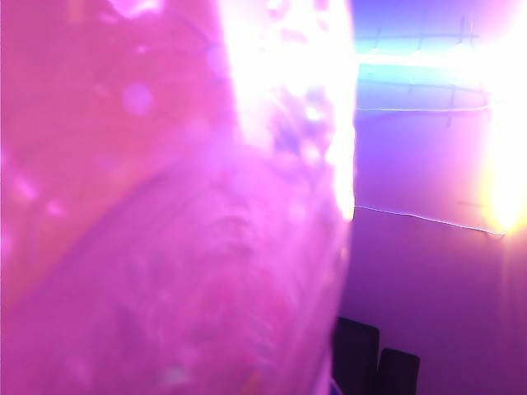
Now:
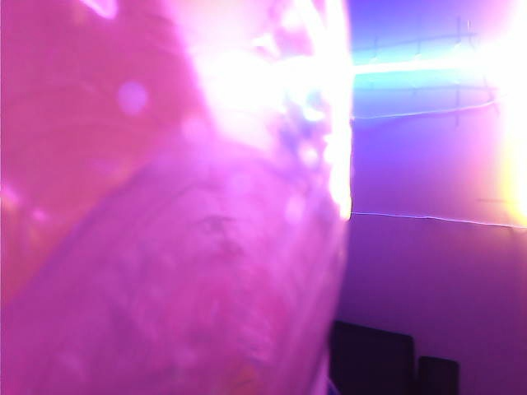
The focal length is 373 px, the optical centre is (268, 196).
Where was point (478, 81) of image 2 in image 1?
[474, 84]
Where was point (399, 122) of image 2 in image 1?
[392, 116]
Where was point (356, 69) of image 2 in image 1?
[357, 59]
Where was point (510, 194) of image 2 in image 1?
[491, 200]
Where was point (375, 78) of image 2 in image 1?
[373, 69]
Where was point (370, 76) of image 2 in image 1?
[368, 66]
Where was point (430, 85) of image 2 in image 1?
[426, 82]
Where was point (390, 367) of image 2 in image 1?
[355, 356]
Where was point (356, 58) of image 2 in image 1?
[357, 47]
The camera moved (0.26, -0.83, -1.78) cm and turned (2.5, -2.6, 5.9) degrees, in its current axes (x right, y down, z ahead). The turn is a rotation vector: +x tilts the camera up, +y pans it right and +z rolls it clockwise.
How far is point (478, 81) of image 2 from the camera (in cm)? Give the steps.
In image 1: (474, 84)
Lens distortion: small
With the camera's turn undone = (474, 84) rotated by (-2.5, 2.6, -5.9) degrees = (482, 77)
Shift in x = 482 − 478 = 4 px, too small to triangulate
Depth by eye ≈ 145.2 cm
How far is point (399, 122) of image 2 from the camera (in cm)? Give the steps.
In image 1: (392, 116)
Lens distortion: small
With the camera's turn undone = (392, 116) rotated by (-2.5, 2.6, -5.9) degrees = (402, 119)
Shift in x = 402 − 399 = 3 px, too small to triangulate
Depth by eye ≈ 156.9 cm
